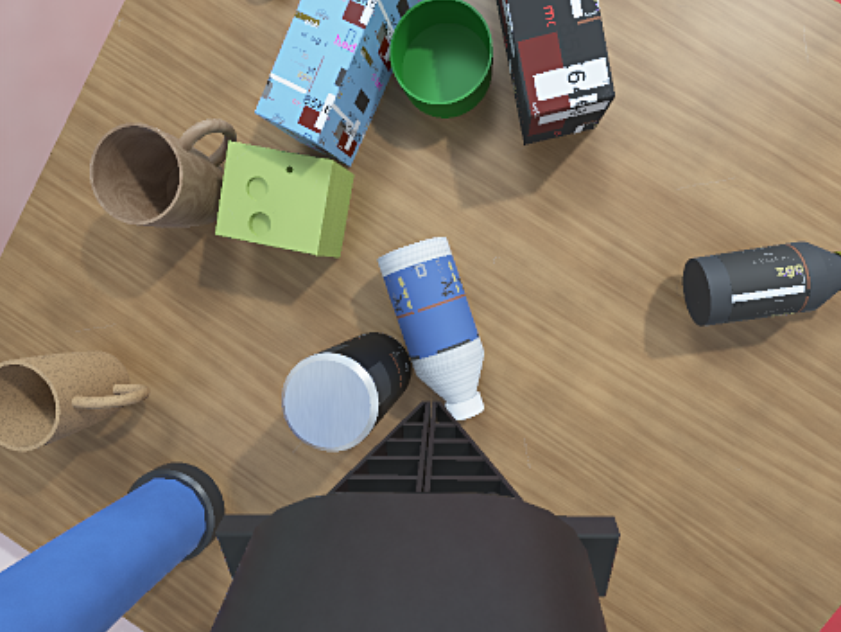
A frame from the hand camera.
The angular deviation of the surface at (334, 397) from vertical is 90 deg.
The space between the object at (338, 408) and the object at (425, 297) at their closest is 0.007 m.
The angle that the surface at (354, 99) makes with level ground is 90 deg.
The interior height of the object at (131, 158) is 0.072 m.
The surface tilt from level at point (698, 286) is 90 deg.
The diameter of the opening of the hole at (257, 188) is 0.018 m.
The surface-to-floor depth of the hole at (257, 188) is 0.003 m.
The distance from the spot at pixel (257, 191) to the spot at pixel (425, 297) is 0.158 m.
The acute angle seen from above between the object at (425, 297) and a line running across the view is 71 deg.
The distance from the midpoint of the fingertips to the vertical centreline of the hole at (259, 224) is 0.187 m.
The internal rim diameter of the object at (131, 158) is 0.070 m.
